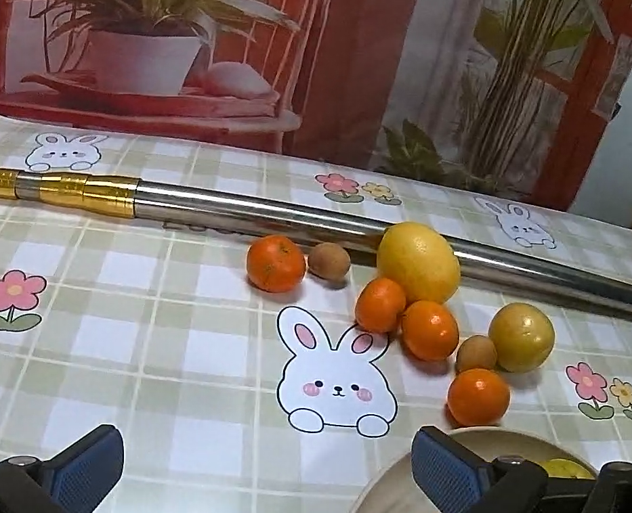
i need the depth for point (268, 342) 28.8cm
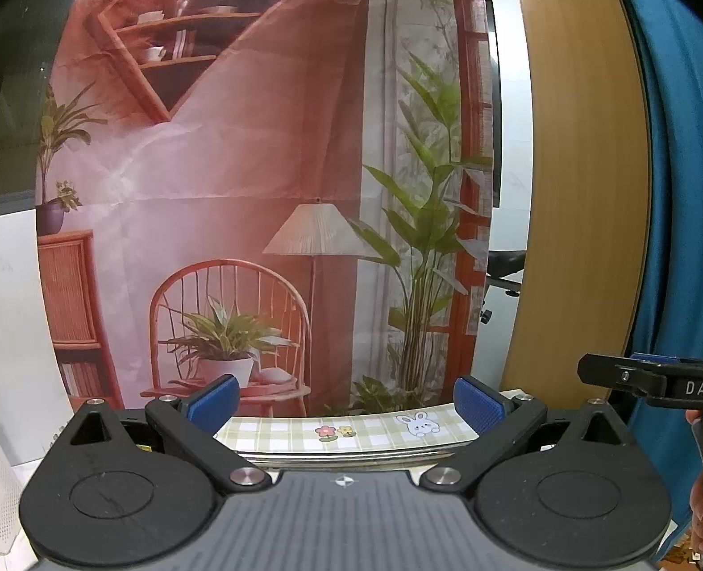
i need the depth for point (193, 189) 63.9cm
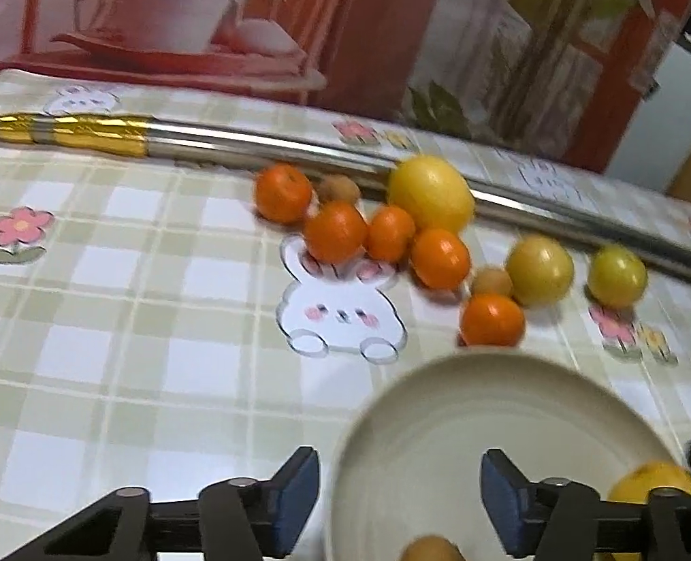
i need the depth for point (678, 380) 29.5cm
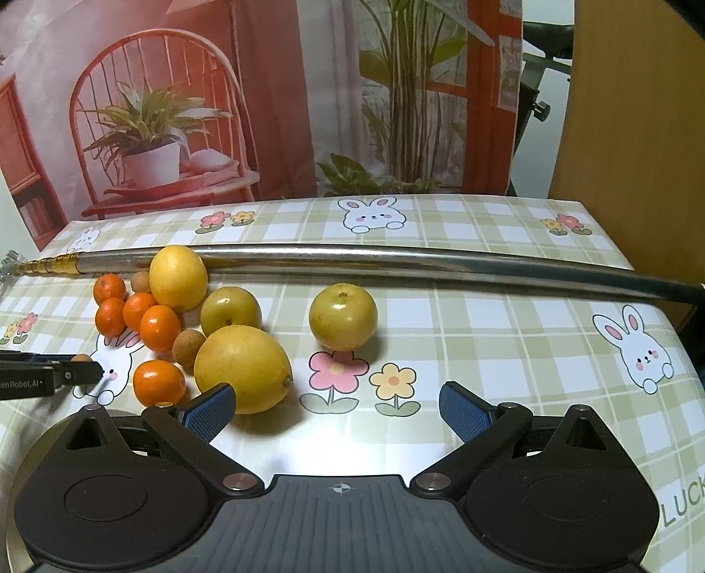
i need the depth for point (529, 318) 25.5cm
